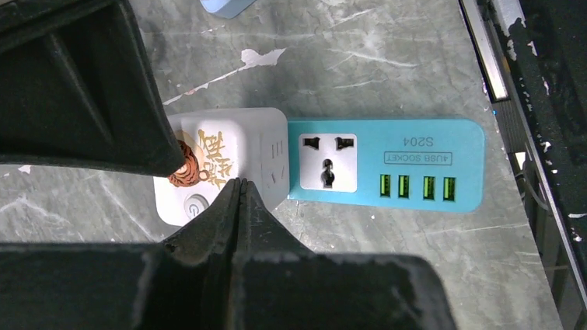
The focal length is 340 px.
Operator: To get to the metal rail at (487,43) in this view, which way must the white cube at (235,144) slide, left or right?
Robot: right
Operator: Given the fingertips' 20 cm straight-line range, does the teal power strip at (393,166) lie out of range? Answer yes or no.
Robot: No
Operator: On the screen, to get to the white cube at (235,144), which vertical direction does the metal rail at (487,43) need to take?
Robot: down
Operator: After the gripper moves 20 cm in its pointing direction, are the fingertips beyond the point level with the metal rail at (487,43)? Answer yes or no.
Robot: Yes
